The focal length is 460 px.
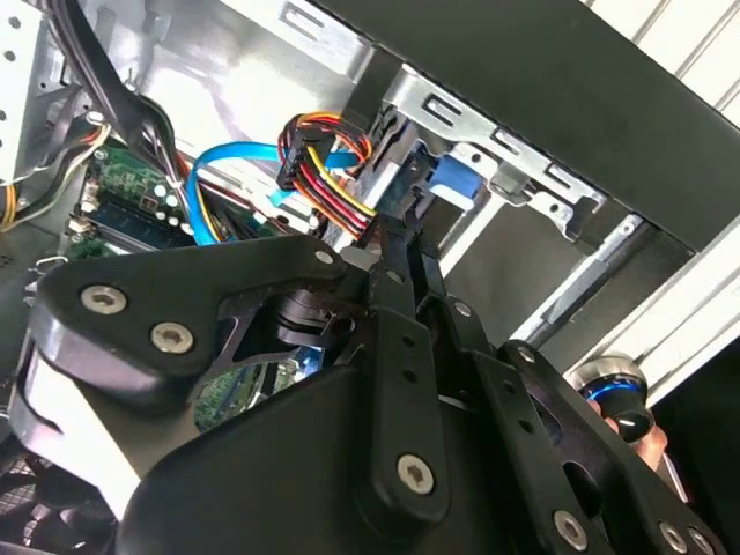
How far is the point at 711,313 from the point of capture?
394 millimetres

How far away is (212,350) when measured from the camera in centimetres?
7.1

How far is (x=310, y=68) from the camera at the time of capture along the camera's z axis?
28.8 centimetres

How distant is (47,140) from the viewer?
0.230 metres

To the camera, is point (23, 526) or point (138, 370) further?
point (23, 526)

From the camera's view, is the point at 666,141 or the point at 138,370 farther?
the point at 666,141

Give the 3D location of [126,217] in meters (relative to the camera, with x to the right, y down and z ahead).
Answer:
(-0.164, -0.039, 0.310)

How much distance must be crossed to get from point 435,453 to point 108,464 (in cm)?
4.6

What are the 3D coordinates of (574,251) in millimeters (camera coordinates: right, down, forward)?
(83, -10, 185)

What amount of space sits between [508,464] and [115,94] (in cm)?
19.4

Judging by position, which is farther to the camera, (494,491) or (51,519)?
(51,519)

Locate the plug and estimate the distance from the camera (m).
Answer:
[295,152], 0.157 m

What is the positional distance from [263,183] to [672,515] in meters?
0.296

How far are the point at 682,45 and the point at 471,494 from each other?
1.104 ft

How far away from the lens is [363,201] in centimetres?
18.0

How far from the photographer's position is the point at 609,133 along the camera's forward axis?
13.7 centimetres

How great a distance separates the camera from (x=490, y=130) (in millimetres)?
141

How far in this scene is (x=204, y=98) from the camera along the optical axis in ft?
0.980
